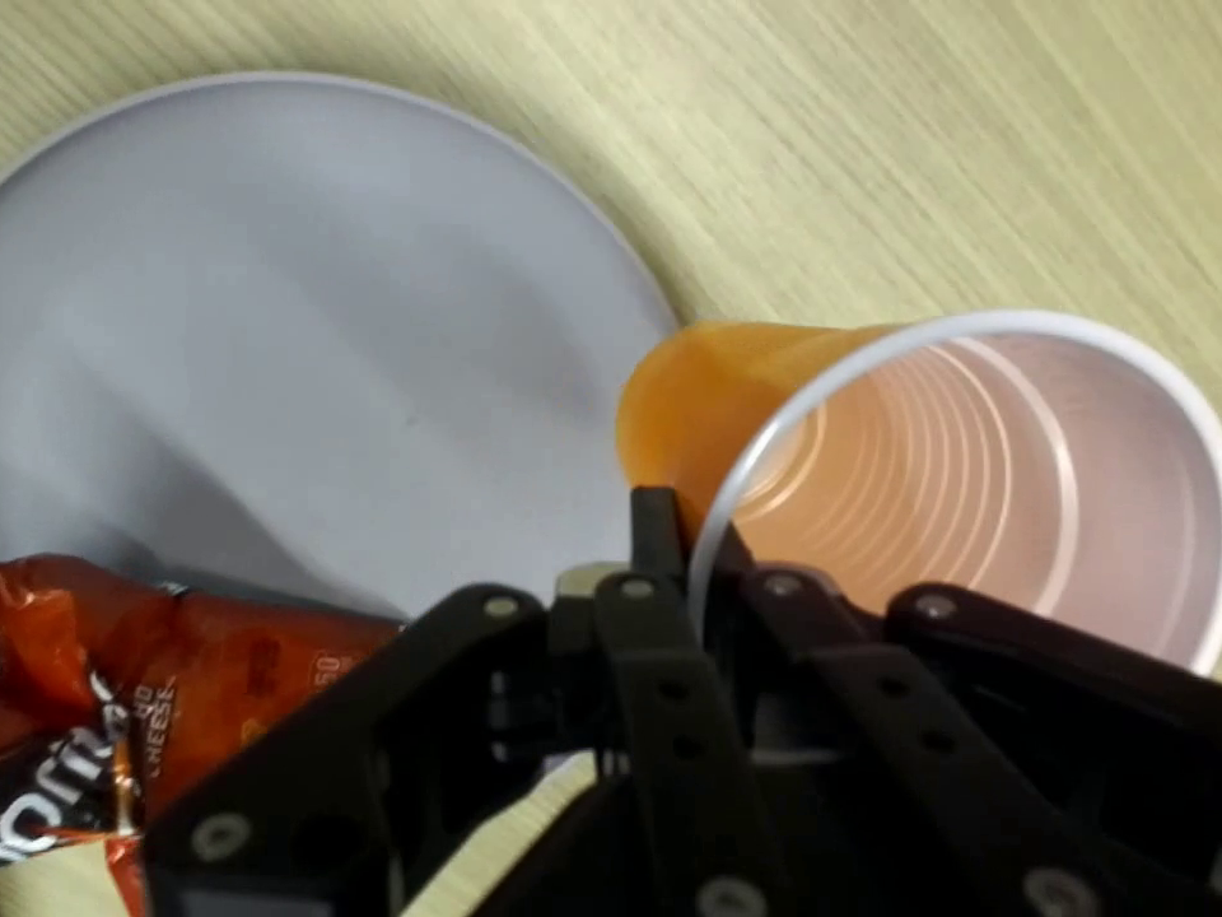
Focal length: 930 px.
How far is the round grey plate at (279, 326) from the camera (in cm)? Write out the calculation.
True size: about 16.8 cm
Edge pixels: (246, 75), (294, 594)
Size in the image = sqrt((294 - 246)^2 + (594 - 75)^2) = 521 px
Depth = focal length * true size / size in the image = 930 * 16.8 / 521 = 30.0 cm
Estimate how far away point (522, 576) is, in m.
0.33
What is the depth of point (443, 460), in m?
0.31
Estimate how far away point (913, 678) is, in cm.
9.7
